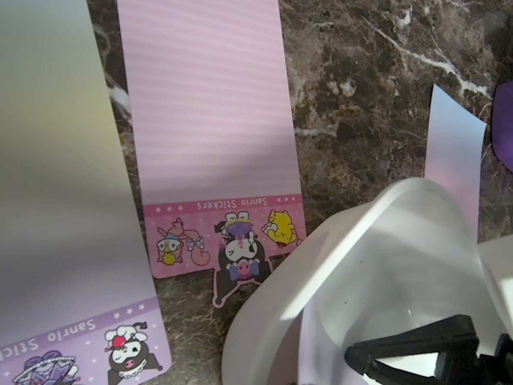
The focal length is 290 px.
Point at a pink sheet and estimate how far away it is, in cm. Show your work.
Location: (211, 128)
Edge pixels: (135, 147), (293, 127)
Apparent span = sqrt((293 - 135)^2 + (147 - 127)^2) = 159 px
Real span: about 9.4 cm
Distance from the camera = focal length * real span / apparent span = 290 * 9.4 / 159 = 17.1 cm
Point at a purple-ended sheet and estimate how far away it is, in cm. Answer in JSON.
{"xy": [16, 273], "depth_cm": 11.8}
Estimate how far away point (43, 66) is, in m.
0.126
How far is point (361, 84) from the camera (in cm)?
22.9
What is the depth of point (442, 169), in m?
0.281
